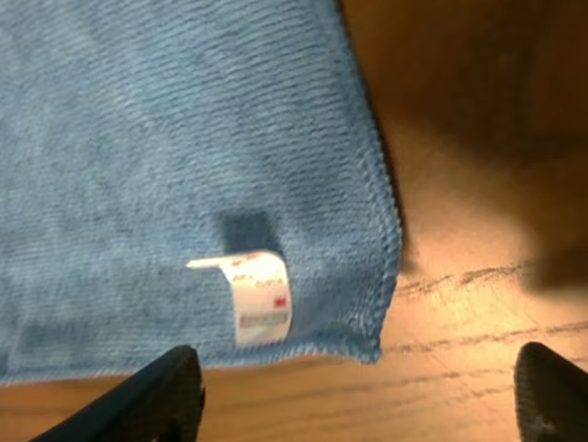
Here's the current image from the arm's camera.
Is rightward gripper motion going to take it toward the fuzzy blue top cloth at pixel 144,138? Write 1 for yes and 0 for no.
Answer: 0
Could you work out how the fuzzy blue top cloth at pixel 144,138 must move to reach the white label at pixel 252,269, in terms of the camera's left/right, up/down and forward/back?
Answer: 0.033 m right; 0.039 m down; 0.004 m back.
